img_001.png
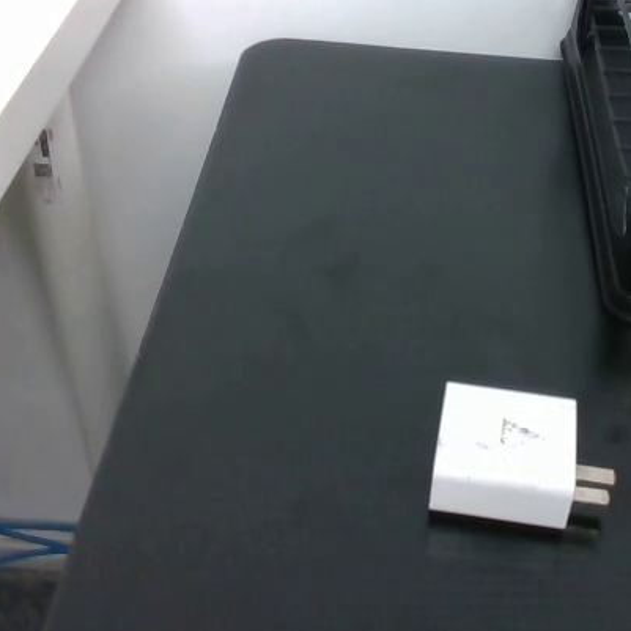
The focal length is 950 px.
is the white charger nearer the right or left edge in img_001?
Right
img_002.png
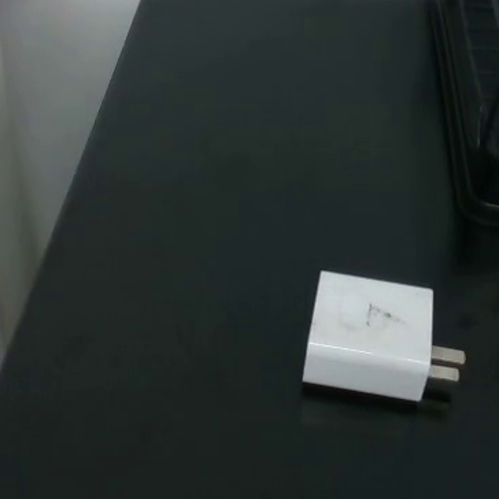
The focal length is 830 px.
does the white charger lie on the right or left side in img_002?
Right
